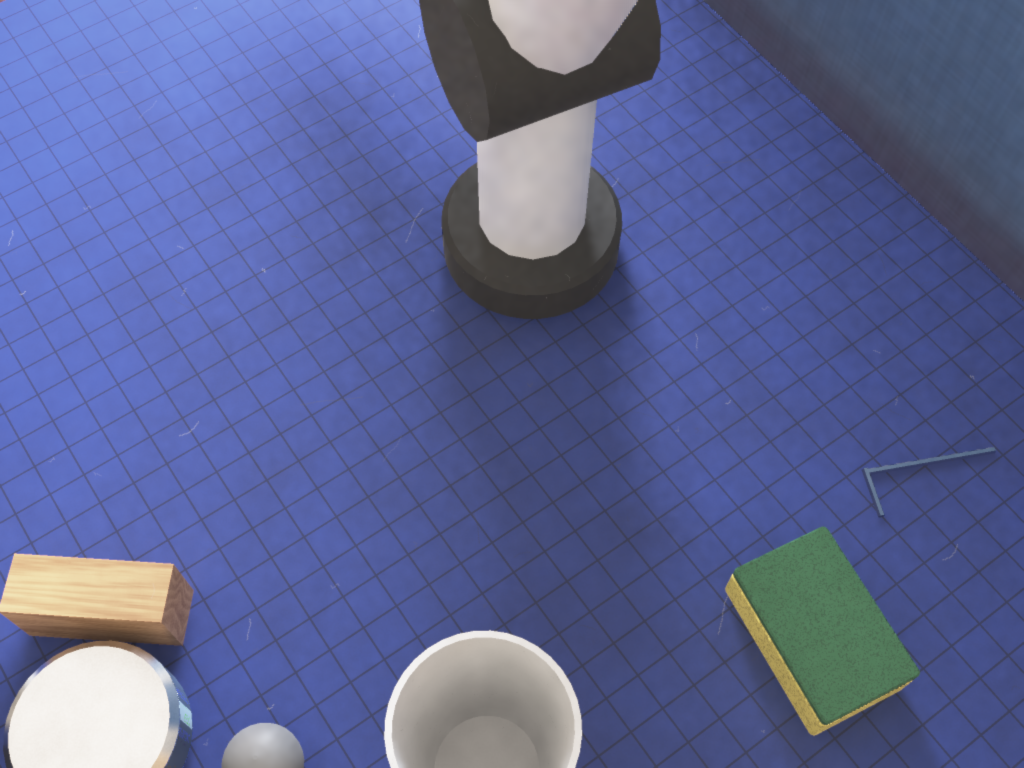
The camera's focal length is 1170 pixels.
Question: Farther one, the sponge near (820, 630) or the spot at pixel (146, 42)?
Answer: spot at pixel (146, 42)

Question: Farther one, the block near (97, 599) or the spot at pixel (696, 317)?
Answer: spot at pixel (696, 317)

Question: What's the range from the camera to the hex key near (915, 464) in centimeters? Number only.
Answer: 67

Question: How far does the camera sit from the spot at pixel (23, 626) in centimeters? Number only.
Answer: 61

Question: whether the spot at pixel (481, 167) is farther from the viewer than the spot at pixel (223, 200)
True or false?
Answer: false

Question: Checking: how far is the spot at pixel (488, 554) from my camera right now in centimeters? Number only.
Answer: 64

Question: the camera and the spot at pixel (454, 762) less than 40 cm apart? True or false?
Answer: false

